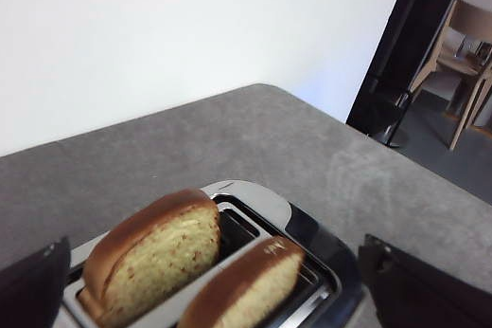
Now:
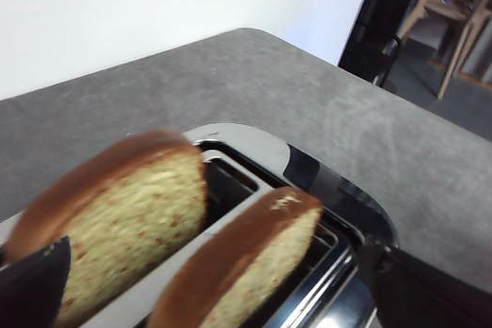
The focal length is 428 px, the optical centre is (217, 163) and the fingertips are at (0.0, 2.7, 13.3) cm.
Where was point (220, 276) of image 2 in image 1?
[227, 296]
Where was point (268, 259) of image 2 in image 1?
[261, 288]
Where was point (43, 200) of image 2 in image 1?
[113, 235]
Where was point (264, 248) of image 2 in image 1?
[258, 280]
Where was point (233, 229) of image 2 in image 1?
[237, 265]
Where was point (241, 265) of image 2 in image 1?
[241, 290]
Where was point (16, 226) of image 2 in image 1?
[93, 251]
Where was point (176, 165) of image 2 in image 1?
[199, 215]
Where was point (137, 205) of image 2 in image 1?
[171, 243]
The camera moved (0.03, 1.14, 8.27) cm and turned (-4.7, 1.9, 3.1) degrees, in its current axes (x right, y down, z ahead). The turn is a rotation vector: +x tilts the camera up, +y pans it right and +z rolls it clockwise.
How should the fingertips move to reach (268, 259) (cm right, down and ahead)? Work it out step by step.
Match in image 1: (261, 288)
Lens distortion: small
With the camera's turn undone = (261, 288) rotated by (4.7, -1.9, -3.1) degrees = (252, 248)
Parallax in x = 252 − 268 = -16 px
Pixels from centre = 252 − 217 = 35 px
Depth = (focal length × move right − pixels from centre × move ahead) ÷ parallax = (428 × 0.03 − 35 × 8.27) ÷ (-16) = (12.84 − 289.45) ÷ (-16) = -276.61 ÷ (-16) = 17.3 cm
Right of the camera = (x − centre x) × depth ÷ focal length = (268 − 217) × 17.3 ÷ 428 = 2.1 cm
Down from the camera = (y − centre y) × depth ÷ focal length = (259 − 163) × 17.3 ÷ 428 = 3.9 cm
From the fingertips = (right, down, depth) − fingertips = (2.1, 3.9, 17.3) − (0.0, 2.7, 13.3) = (2.1, 1.2, 4.0) cm
Between the fingers? no
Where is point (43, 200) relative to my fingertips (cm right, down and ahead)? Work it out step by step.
Match in image 1: (113, 235)
Lens distortion: small
With the camera's turn undone = (113, 235) rotated by (4.7, -1.9, -3.1) degrees = (102, 206)
Parallax in x = 102 − 43 = 59 px
Pixels from centre = 102 − 217 = -115 px
Depth = (focal length × move right − pixels from centre × move ahead) ÷ parallax = (428 × 0.03 − (-115) × 8.27) ÷ 59 = (12.84 − (-951.05)) ÷ 59 = 963.89 ÷ 59 = 16.3 cm
Right of the camera = (x − centre x) × depth ÷ focal length = (43 − 217) × 16.3 ÷ 428 = -6.6 cm
Down from the camera = (y − centre y) × depth ÷ focal length = (200 − 163) × 16.3 ÷ 428 = 1.4 cm
From the fingertips = (right, down, depth) − fingertips = (-6.6, 1.4, 16.3) − (0.0, 2.7, 13.3) = (-6.6, -1.3, 3.0) cm
Between the fingers? no
